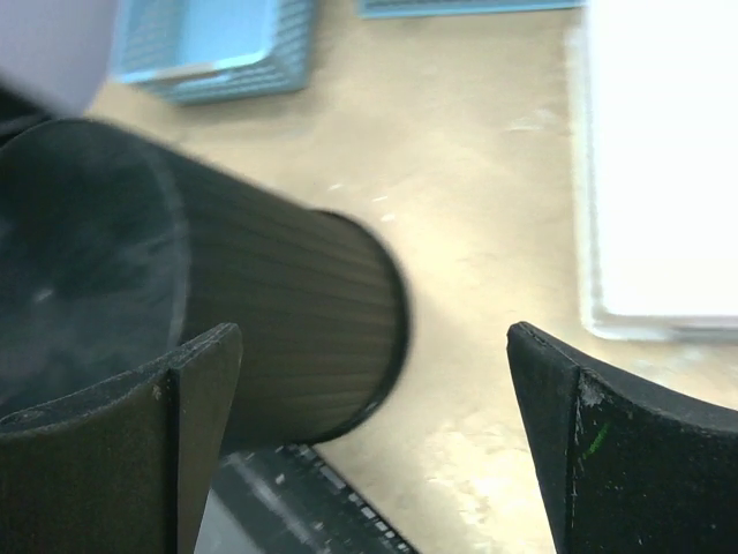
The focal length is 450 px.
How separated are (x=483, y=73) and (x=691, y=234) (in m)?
0.251

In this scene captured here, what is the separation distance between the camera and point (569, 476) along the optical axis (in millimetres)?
103

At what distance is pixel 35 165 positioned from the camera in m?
0.225

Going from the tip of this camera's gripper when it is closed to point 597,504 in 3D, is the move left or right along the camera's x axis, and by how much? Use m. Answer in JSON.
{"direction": "right", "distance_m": 0.046}

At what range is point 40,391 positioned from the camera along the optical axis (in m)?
0.211

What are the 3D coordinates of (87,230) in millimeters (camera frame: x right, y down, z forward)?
(-140, -26, 217)

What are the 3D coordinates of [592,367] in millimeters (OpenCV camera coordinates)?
(48, 19, 101)

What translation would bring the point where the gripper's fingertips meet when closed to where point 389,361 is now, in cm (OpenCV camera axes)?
(1.2, 5.5, 25.9)

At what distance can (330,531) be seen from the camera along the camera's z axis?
0.431 metres

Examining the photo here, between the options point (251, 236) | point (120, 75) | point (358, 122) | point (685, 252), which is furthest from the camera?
point (120, 75)

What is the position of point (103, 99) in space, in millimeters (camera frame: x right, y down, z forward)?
(-385, -258, 629)

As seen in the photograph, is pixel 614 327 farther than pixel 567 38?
No

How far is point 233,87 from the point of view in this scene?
1.652ft

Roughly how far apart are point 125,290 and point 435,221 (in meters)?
0.299

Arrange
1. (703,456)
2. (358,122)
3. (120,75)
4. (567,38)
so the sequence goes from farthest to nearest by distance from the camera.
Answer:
(120,75), (358,122), (567,38), (703,456)

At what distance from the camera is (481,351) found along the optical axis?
0.411 metres

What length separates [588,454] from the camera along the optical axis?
93 mm

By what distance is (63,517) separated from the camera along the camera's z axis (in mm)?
68

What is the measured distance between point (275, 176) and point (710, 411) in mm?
489

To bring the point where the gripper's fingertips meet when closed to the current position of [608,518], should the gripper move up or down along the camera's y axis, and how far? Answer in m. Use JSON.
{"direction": "down", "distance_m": 0.029}

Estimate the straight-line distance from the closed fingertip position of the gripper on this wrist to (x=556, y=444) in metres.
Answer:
0.064

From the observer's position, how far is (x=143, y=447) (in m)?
0.088

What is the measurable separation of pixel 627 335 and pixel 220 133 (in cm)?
48.9

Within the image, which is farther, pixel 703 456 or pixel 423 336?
pixel 423 336

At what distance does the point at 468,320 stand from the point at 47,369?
0.317 metres

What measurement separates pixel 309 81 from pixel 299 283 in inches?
13.02

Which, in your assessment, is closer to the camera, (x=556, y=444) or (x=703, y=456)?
(x=703, y=456)
